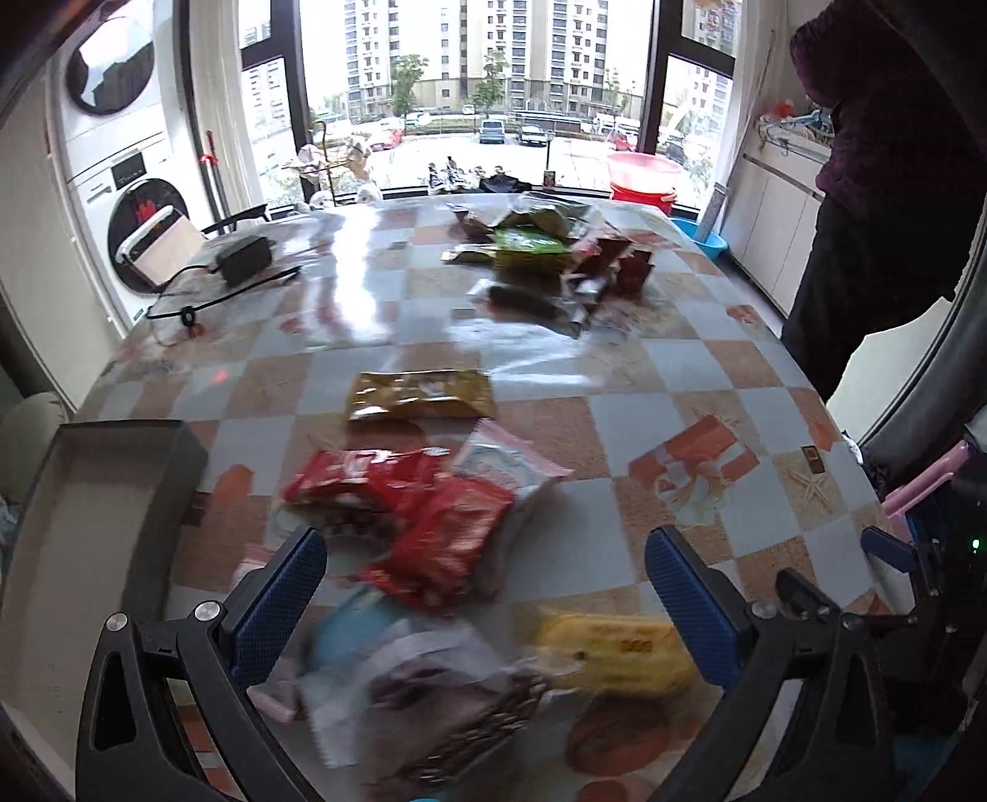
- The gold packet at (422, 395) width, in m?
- roughly 0.031 m
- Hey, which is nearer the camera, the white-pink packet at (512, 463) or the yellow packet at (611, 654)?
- the yellow packet
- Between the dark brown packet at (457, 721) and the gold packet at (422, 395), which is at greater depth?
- the gold packet
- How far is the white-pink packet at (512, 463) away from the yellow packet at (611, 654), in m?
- roughly 0.106 m
